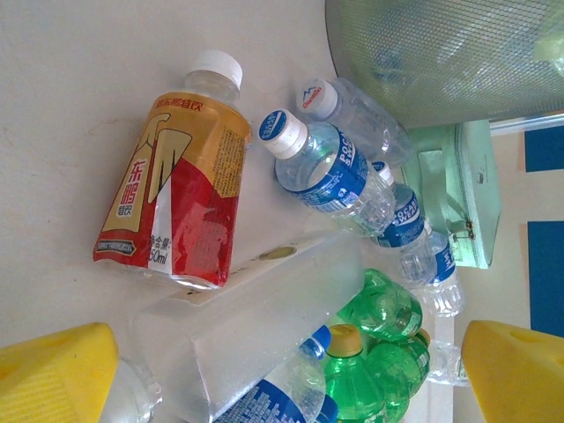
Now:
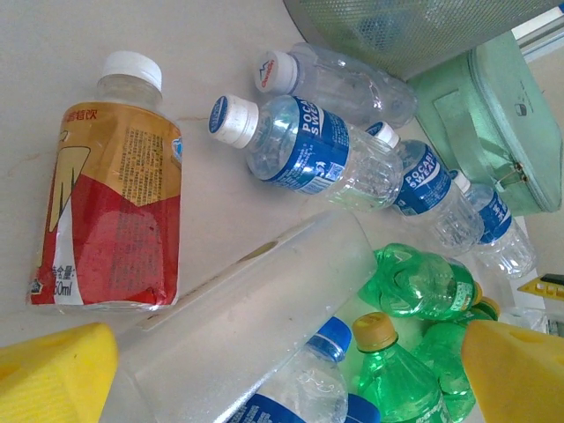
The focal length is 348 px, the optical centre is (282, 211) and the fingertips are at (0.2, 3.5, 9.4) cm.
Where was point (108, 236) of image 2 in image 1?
[198, 219]
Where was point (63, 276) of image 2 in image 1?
[160, 246]
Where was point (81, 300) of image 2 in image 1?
[171, 269]
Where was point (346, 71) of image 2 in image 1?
[372, 114]
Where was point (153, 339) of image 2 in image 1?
[205, 314]
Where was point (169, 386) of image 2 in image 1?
[217, 356]
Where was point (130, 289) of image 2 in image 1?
[205, 268]
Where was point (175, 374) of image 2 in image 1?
[222, 346]
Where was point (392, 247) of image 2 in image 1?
[371, 272]
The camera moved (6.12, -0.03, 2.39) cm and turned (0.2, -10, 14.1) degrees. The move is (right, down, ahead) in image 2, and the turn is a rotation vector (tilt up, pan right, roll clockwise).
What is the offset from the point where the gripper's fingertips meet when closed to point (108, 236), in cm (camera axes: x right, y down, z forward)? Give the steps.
In image 1: (198, 219)
Lens distortion: small
With the camera's turn undone = (198, 219) rotated by (-0.2, 10, -14.1) degrees = (264, 232)
Parallax in x = 264 - 108 = 156 px
Pixels from centre = 264 - 282 = -18 px
Depth = (focal length * move right - pixels from centre * move ahead) / parallax = (348 * 6.12 - (-18) * 2.39) / 156 = (2129.76 - (-43.02)) / 156 = 2172.78 / 156 = 13.9 cm
Right of the camera = (x - centre x) * depth / focal length = (108 - 282) * 13.9 / 348 = -7.0 cm
Down from the camera = (y - centre y) * depth / focal length = (236 - 211) * 13.9 / 348 = 1.0 cm
From the fingertips = (right, down, depth) - fingertips = (-7.0, 1.0, 13.9) - (0.2, 3.5, 9.4) = (-7.2, -2.5, 4.5) cm
Between the fingers? no
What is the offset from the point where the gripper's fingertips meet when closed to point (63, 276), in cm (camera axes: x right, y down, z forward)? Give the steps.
In image 1: (160, 246)
Lens distortion: small
With the camera's turn undone = (160, 246) rotated by (-0.2, 10, -14.1) degrees = (236, 266)
Parallax in x = 236 - 63 = 173 px
Pixels from centre = 236 - 282 = -46 px
Depth = (focal length * move right - pixels from centre * move ahead) / parallax = (348 * 6.12 - (-46) * 2.39) / 173 = (2129.76 - (-109.94)) / 173 = 2239.7 / 173 = 12.9 cm
Right of the camera = (x - centre x) * depth / focal length = (63 - 282) * 12.9 / 348 = -8.1 cm
Down from the camera = (y - centre y) * depth / focal length = (276 - 211) * 12.9 / 348 = 2.4 cm
From the fingertips = (right, down, depth) - fingertips = (-8.1, 2.4, 12.9) - (0.2, 3.5, 9.4) = (-8.3, -1.1, 3.5) cm
Between the fingers? no
